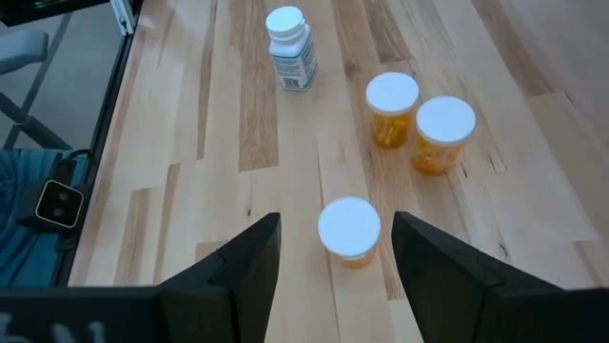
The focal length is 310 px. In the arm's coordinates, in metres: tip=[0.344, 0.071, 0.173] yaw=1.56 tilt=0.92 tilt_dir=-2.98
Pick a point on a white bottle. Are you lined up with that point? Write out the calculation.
White bottle: pixel (290, 48)
Going straight down, the gripper lands at: (369, 305)
Offset right in the image ≈ -0.055 m
Offset up in the image ≈ 0.242 m
Image right, in the arm's axes = (cos(yaw), sin(yaw)) = (cos(1.56), sin(1.56)) = (0.011, 1.000)
Image up, in the arm's axes = (-sin(yaw), cos(yaw)) = (-1.000, 0.011)
Move = offset right × image right + offset up × image up = -0.055 × (0.011, 1.000) + 0.242 × (-1.000, 0.011) = (-0.243, -0.052) m
Target = tip + move = (0.344, 0.071) + (-0.243, -0.052) = (0.101, 0.019) m
Length of the move = √((-0.243)² + (-0.052)²) = 0.249 m
Lined up (within 0.02 m)? 0.249 ≥ 0.02, so no
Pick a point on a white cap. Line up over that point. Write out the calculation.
White cap: pixel (349, 220)
Going straight down, the gripper lands at: (369, 305)
Offset right in the image ≈ -0.006 m
Offset up in the image ≈ 0.048 m
Image right, in the arm's axes = (cos(yaw), sin(yaw)) = (cos(1.56), sin(1.56)) = (0.011, 1.000)
Image up, in the arm's axes = (-sin(yaw), cos(yaw)) = (-1.000, 0.011)
Move = offset right × image right + offset up × image up = -0.006 × (0.011, 1.000) + 0.048 × (-1.000, 0.011) = (-0.048, -0.005) m
Target = tip + move = (0.344, 0.071) + (-0.048, -0.005) = (0.296, 0.066) m
Length of the move = √((-0.048)² + (-0.005)²) = 0.048 m
Lined up to begin with (within 0.02 m)? 0.048 ≥ 0.02, so no
